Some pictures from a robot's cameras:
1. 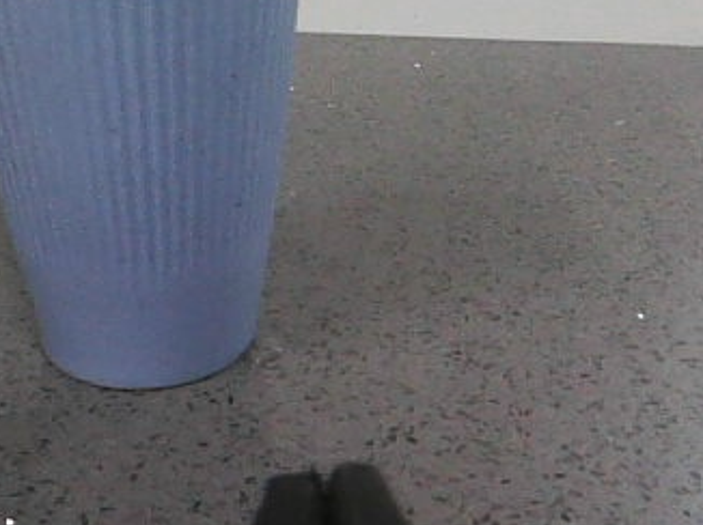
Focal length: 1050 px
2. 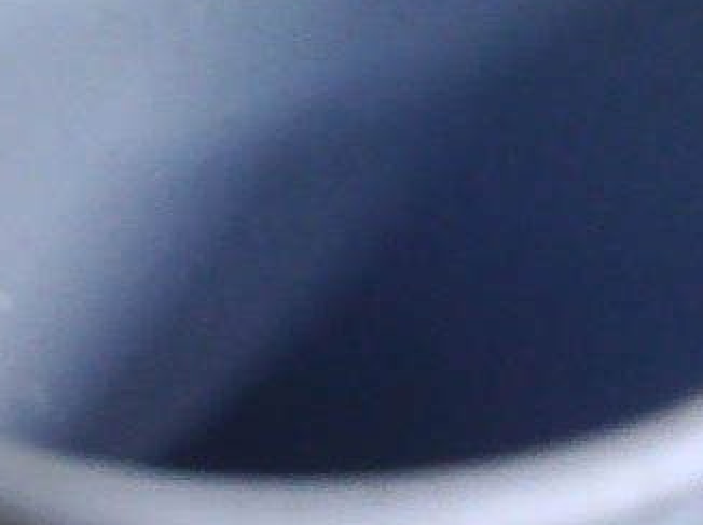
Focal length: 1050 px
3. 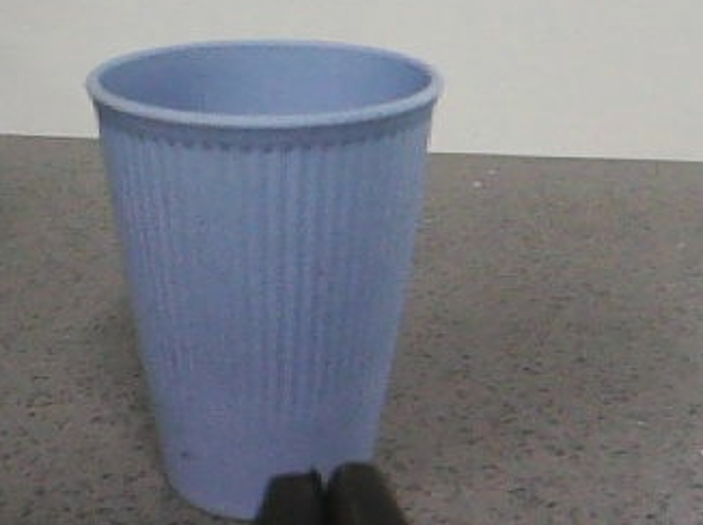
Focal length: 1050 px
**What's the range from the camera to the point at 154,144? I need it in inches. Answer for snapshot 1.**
8.6

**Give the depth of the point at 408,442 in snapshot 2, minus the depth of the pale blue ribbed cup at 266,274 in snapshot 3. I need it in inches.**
-3.3

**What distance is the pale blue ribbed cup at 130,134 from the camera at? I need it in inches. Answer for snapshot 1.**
8.6

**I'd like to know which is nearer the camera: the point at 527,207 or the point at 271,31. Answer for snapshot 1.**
point at 271,31

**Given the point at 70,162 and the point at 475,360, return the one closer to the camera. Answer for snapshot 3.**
point at 475,360

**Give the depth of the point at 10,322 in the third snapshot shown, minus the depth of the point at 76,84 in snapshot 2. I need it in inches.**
10.4

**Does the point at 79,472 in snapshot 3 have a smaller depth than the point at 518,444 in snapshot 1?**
No.

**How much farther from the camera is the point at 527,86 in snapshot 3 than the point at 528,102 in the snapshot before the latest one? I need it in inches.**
17.6

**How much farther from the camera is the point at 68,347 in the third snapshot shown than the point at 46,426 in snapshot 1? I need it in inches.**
4.2

